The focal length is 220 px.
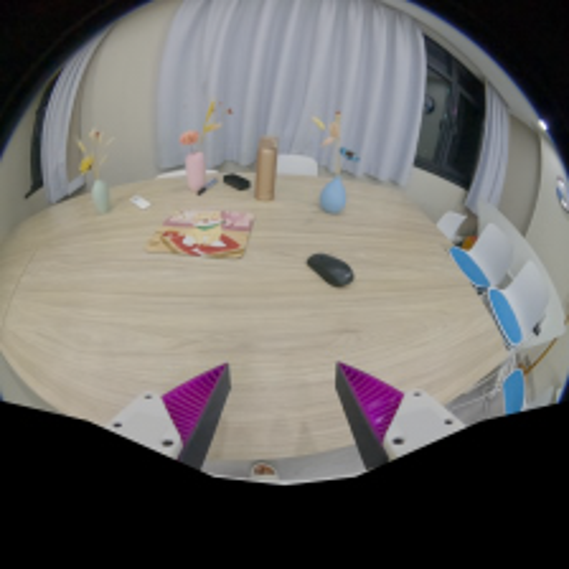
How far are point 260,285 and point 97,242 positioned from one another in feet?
1.704

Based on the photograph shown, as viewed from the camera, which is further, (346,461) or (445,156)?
(445,156)

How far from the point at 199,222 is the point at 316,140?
1.012 metres

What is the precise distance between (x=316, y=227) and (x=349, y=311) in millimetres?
293

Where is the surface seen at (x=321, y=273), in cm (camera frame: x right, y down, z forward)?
(7.5, -2.2, 45.4)

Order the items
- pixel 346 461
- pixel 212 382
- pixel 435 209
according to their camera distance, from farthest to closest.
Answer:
pixel 435 209
pixel 346 461
pixel 212 382

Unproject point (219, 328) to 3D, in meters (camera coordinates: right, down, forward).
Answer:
(-0.107, 0.074, 0.349)

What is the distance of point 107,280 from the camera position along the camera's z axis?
0.379 metres

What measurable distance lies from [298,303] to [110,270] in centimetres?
44.0

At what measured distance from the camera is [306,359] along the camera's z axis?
0.329 metres

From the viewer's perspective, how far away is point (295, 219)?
62.4cm

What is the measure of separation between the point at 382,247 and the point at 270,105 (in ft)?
3.340

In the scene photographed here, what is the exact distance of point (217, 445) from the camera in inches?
8.61

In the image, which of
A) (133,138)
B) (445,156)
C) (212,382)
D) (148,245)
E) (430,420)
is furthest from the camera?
(445,156)

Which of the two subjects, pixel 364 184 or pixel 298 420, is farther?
pixel 364 184

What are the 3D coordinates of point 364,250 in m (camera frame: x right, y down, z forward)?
(0.212, -0.089, 0.562)

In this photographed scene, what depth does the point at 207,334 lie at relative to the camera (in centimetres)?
33.8

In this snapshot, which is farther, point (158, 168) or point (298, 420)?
point (158, 168)

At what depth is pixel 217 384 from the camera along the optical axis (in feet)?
0.396

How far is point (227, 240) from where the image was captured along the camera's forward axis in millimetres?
514

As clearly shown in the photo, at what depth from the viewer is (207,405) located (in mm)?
97

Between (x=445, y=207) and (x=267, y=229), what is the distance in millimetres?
2022

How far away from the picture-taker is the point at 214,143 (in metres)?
0.998
